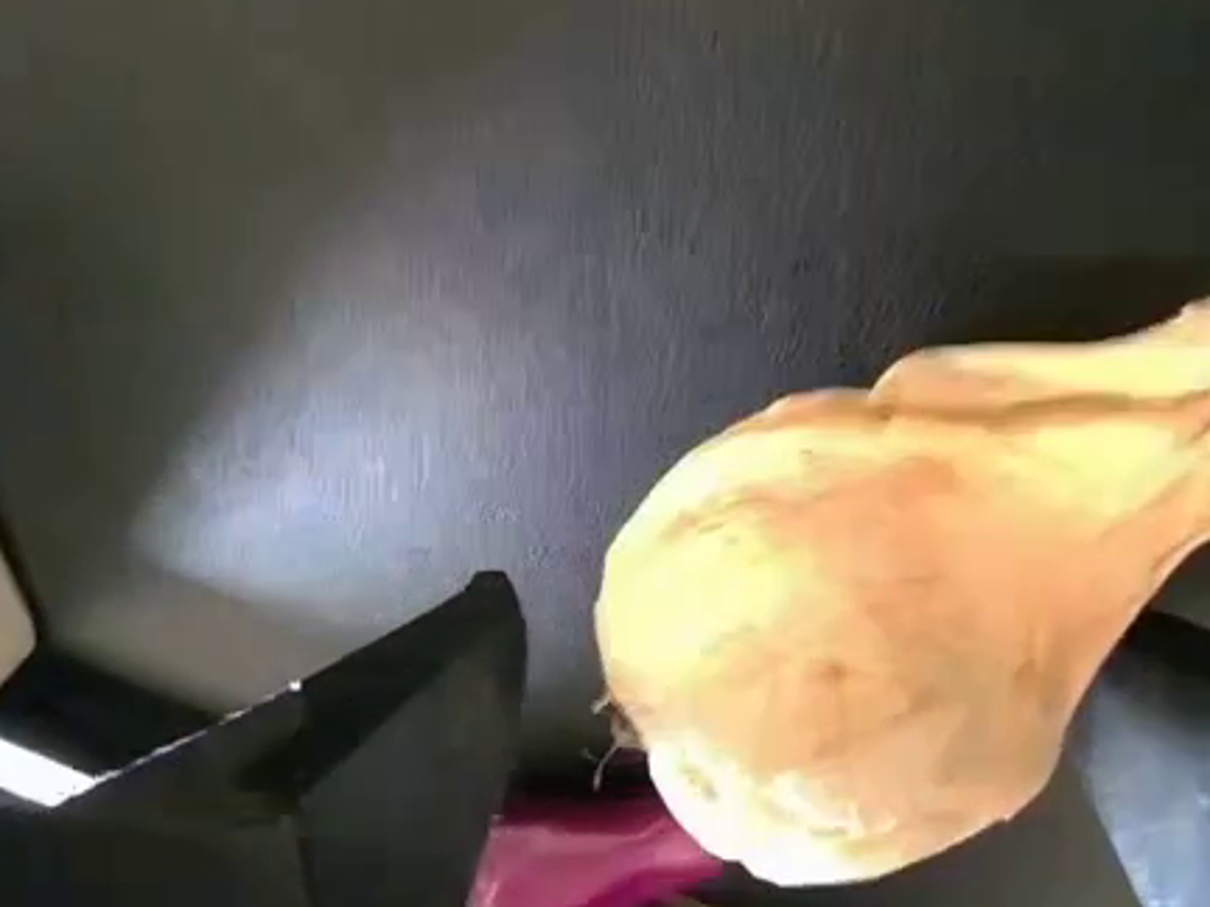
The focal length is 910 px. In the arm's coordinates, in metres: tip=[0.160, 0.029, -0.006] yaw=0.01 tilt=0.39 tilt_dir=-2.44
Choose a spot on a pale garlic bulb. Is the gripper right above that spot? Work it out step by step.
Pale garlic bulb: pixel (925, 642)
Where the gripper would land: (792, 611)
Error right in the picture ≈ 0.015 m
Error up in the picture ≈ 0.019 m, ignoring height (the point only appears below the landing spot because of the viewpoint)
Picture right, in the arm's axes = (cos(yaw), sin(yaw)) = (cos(0.01), sin(0.01)) = (1.000, 0.010)
Picture up, in the arm's axes = (-sin(yaw), cos(yaw)) = (-0.010, 1.000)
Move = error right × picture right + error up × picture up = 0.015 × (1.000, 0.010) + 0.019 × (-0.010, 1.000) = (0.015, 0.019) m
Goal = tip + move = (0.160, 0.029) + (0.015, 0.019) = (0.175, 0.048) m
Distance to move = √(0.015² + 0.019²) = 0.024 m
Lined up (within 0.02 m)? 0.024 ≥ 0.02, so no
